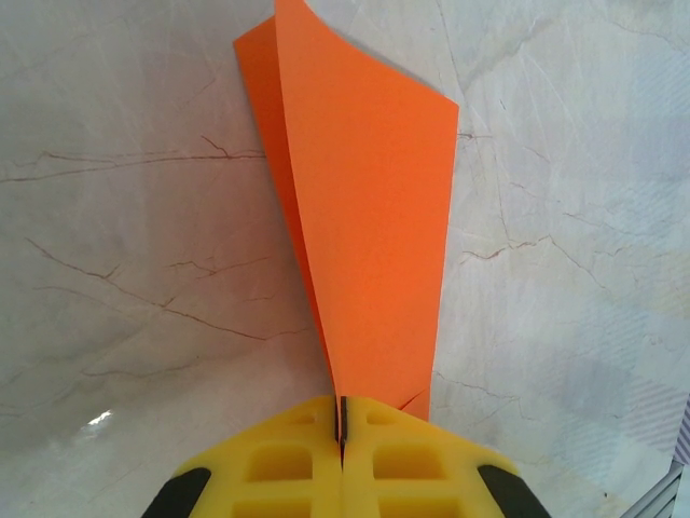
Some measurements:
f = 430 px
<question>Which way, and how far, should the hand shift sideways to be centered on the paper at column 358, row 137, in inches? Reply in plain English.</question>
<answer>0.2 inches to the right.</answer>
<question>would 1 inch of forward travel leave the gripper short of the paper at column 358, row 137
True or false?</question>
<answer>True</answer>
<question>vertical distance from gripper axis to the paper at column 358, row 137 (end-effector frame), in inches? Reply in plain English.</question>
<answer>That's 2.0 inches up, gripper frame.</answer>
